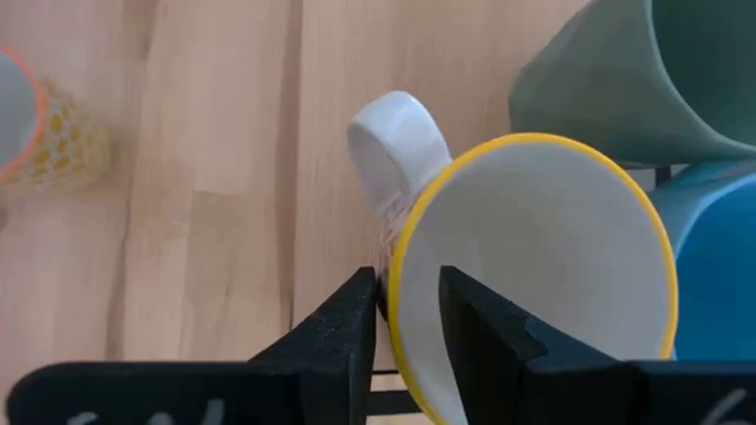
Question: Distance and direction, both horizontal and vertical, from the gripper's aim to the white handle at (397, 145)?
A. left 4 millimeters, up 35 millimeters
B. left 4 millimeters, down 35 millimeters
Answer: A.

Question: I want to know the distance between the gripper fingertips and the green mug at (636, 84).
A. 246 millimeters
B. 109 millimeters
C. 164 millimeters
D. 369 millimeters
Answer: B.

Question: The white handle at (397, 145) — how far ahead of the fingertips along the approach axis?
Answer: 15 millimeters

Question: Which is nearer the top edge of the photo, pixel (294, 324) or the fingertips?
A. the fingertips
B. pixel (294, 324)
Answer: A.

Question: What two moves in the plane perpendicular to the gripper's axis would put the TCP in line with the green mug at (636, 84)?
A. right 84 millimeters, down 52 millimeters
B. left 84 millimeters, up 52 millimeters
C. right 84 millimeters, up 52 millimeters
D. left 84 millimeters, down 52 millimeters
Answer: C.

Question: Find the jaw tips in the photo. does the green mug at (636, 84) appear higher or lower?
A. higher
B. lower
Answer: A.

